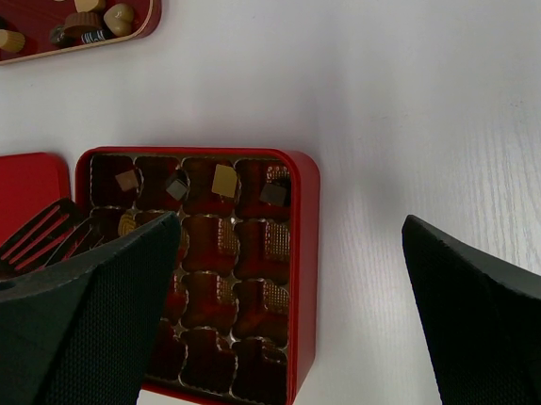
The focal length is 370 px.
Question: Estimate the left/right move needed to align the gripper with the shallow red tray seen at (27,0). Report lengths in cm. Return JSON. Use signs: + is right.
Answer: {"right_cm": -27.1}

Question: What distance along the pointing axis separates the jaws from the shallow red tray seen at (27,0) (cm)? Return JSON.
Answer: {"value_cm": 29.3}

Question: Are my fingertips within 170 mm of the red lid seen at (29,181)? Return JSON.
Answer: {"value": false}

